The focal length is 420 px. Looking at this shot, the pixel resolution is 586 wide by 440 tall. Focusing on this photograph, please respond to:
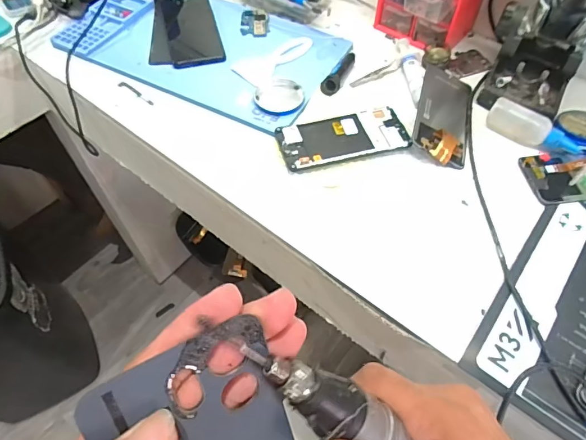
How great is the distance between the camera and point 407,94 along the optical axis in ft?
1.79

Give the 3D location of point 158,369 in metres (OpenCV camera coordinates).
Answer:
(-0.051, 0.057, 0.162)

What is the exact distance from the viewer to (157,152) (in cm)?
49.1

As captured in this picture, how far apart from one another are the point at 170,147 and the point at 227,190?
0.306 feet

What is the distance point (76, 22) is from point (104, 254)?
0.81 meters

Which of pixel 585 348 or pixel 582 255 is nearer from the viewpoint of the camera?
pixel 585 348

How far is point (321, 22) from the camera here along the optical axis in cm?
63.8

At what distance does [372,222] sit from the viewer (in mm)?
451

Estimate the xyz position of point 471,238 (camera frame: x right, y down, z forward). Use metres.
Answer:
(0.188, 0.019, 0.435)

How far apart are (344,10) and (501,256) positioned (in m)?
0.45

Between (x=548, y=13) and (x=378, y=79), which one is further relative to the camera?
(x=378, y=79)

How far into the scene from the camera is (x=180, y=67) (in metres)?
0.57

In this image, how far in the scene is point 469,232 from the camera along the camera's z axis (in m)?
0.44

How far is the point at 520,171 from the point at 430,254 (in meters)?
0.16

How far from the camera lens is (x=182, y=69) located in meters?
0.57

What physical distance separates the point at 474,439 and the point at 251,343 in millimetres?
123

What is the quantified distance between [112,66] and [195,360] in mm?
516

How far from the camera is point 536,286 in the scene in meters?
0.40

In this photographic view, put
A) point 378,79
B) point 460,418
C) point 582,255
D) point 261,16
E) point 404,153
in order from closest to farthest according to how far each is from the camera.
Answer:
point 460,418 → point 582,255 → point 404,153 → point 378,79 → point 261,16

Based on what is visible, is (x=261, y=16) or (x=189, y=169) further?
(x=261, y=16)

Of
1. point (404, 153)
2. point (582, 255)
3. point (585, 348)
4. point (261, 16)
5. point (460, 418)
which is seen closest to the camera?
point (460, 418)

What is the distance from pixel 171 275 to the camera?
4.110 feet

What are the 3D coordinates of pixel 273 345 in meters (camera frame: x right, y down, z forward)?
(-0.008, 0.056, 0.188)
